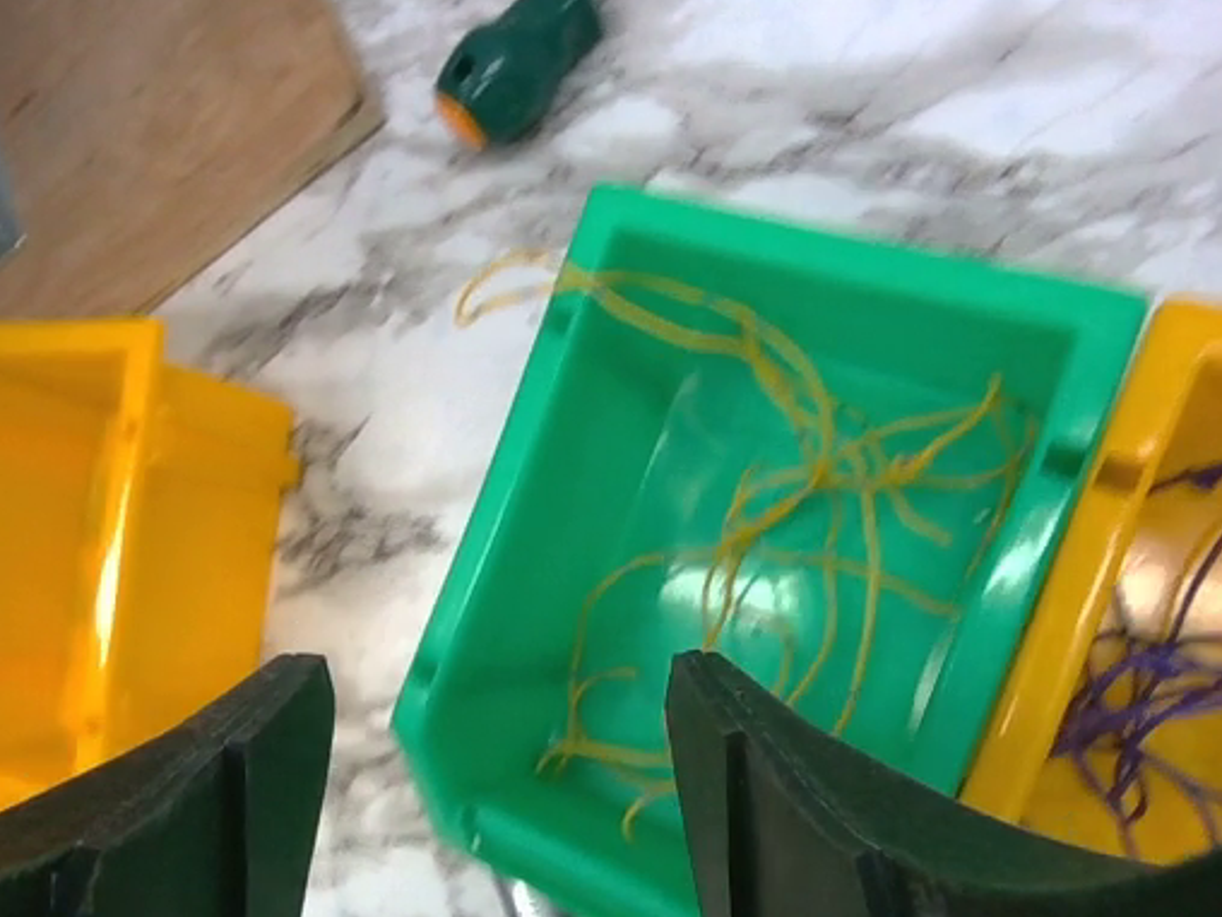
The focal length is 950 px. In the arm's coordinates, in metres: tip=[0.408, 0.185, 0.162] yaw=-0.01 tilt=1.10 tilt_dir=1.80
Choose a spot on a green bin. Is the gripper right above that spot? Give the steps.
Green bin: at (508, 667)
Where the gripper would land: (718, 693)
Error right in the picture ≈ -0.045 m
Error up in the picture ≈ 0.007 m
Picture right, in the arm's axes = (cos(yaw), sin(yaw)) = (cos(-0.01), sin(-0.01)) = (1.000, -0.010)
Picture up, in the arm's axes = (-sin(yaw), cos(yaw)) = (0.010, 1.000)
Move = error right × picture right + error up × picture up = -0.045 × (1.000, -0.010) + 0.007 × (0.010, 1.000) = (-0.045, 0.007) m
Goal = tip + move = (0.408, 0.185) + (-0.045, 0.007) = (0.363, 0.192) m
Length of the move = √((-0.045)² + 0.007²) = 0.046 m
Lined up (within 0.02 m)? 0.046 ≥ 0.02, so no
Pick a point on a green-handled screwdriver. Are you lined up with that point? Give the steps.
Green-handled screwdriver: at (518, 51)
Where the gripper would land: (718, 693)
Error right in the picture ≈ -0.047 m
Error up in the picture ≈ 0.203 m
Picture right, in the arm's axes = (cos(yaw), sin(yaw)) = (cos(-0.01), sin(-0.01)) = (1.000, -0.010)
Picture up, in the arm's axes = (-sin(yaw), cos(yaw)) = (0.010, 1.000)
Move = error right × picture right + error up × picture up = -0.047 × (1.000, -0.010) + 0.203 × (0.010, 1.000) = (-0.045, 0.203) m
Goal = tip + move = (0.408, 0.185) + (-0.045, 0.203) = (0.363, 0.388) m
Length of the move = √((-0.045)² + 0.203²) = 0.208 m
Lined up (within 0.02 m)? 0.208 ≥ 0.02, so no
